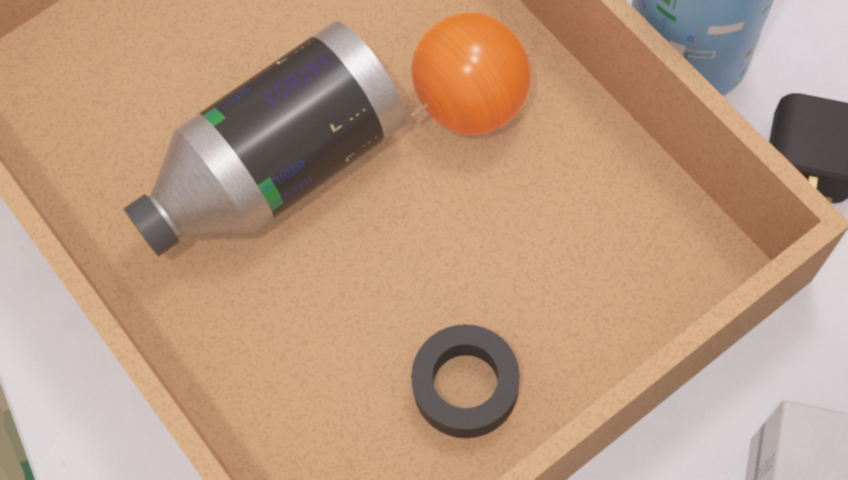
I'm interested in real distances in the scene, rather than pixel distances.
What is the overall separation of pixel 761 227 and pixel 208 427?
0.294 m

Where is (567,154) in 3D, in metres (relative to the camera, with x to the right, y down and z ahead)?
(0.077, -0.046, 0.679)

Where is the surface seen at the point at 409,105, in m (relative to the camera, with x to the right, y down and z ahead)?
(-0.008, -0.074, 0.694)

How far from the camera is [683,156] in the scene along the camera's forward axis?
0.662 m

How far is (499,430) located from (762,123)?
0.222 m

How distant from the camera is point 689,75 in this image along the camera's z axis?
24.10 inches

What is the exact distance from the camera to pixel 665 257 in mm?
654

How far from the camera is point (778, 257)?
0.575m

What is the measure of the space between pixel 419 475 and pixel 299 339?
93 mm

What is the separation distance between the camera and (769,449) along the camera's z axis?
56.1cm

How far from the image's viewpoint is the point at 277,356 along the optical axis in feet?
2.109

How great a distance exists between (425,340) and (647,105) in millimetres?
168

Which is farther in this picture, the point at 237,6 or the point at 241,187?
the point at 237,6

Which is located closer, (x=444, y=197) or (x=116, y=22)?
(x=444, y=197)

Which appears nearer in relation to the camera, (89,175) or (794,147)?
(794,147)

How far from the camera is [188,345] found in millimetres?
647

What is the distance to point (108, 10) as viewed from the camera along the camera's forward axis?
725 mm

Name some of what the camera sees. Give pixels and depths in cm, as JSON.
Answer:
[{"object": "plug", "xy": [814, 141], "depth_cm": 64.2}]
